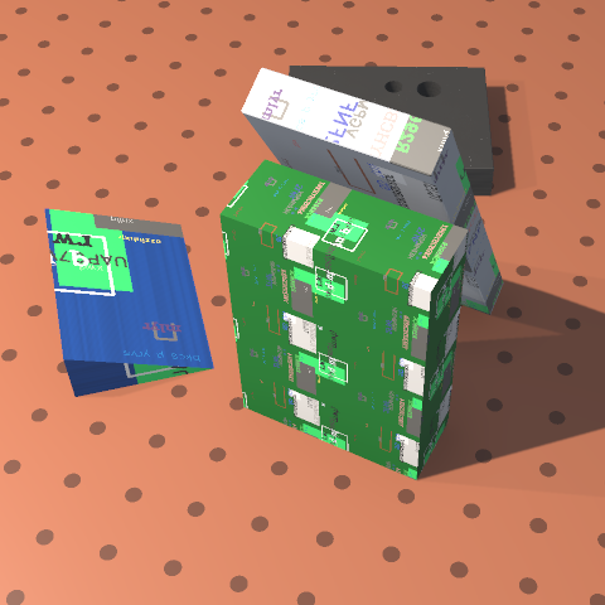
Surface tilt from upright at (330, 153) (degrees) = 28
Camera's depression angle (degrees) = 49
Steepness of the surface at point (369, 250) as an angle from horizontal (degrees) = 0
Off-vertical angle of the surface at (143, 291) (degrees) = 66
